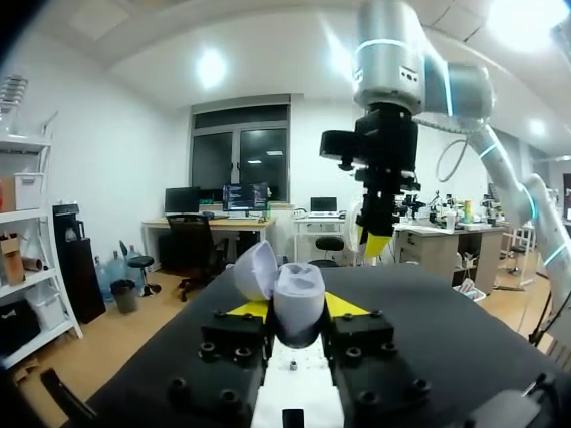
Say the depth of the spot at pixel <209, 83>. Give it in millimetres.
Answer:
2226 mm.
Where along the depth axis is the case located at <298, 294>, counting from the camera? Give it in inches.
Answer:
3.7 in.
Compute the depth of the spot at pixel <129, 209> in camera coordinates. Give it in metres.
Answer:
2.037 m.
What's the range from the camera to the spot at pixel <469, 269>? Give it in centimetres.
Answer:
123.5 cm.
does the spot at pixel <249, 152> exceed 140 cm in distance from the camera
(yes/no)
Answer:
Yes.
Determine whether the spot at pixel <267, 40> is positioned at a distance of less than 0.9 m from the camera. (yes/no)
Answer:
No.
